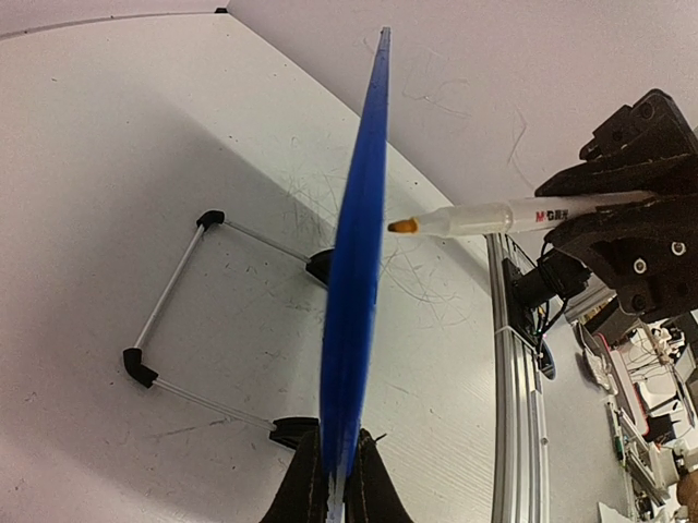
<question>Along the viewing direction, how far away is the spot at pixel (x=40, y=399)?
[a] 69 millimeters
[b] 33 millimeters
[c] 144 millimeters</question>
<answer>c</answer>
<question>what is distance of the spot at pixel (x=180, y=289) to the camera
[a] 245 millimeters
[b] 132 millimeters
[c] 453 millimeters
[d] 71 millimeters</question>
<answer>a</answer>
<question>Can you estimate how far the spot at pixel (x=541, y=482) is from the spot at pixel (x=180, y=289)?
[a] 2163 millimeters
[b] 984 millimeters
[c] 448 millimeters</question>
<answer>c</answer>
